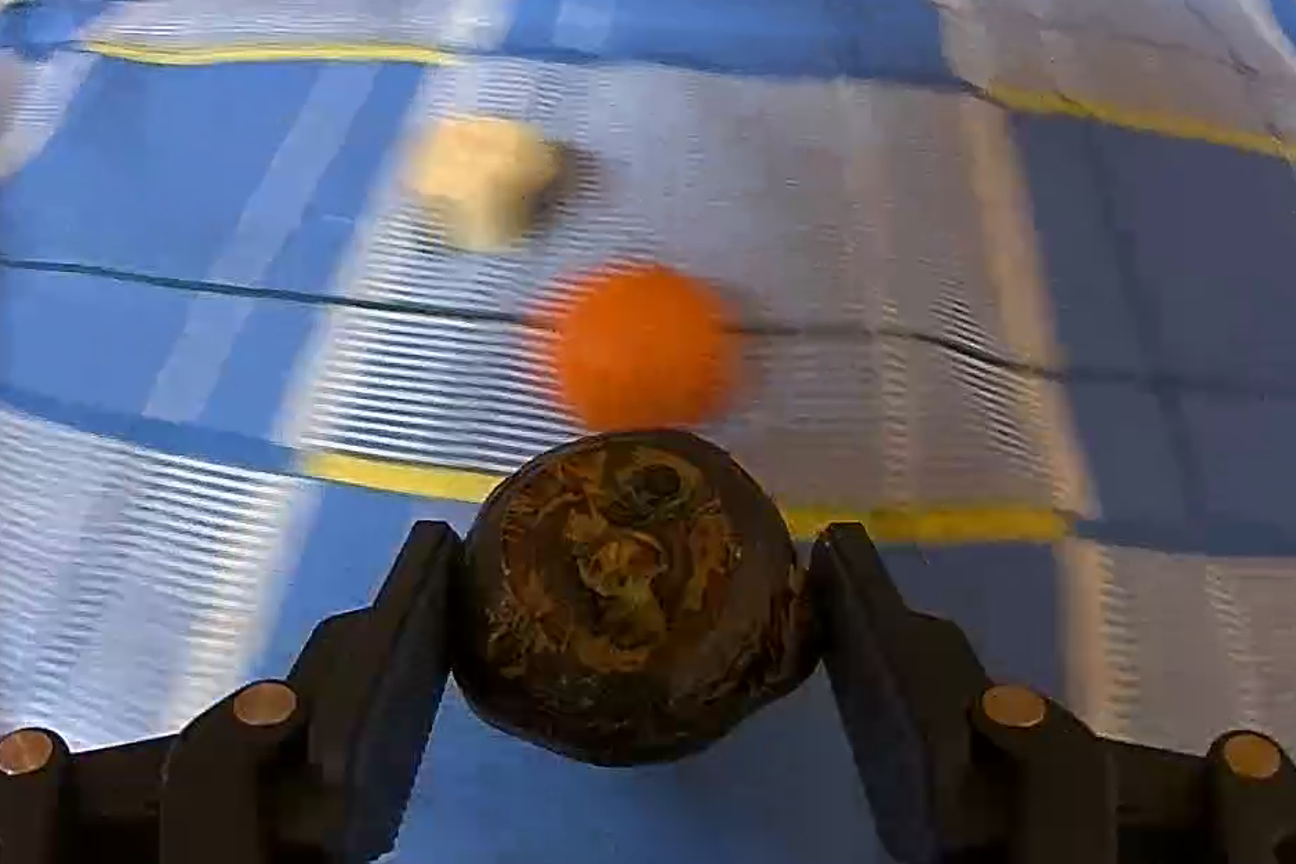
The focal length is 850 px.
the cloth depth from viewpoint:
21.8 cm
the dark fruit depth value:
9.7 cm
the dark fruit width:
4.6 cm
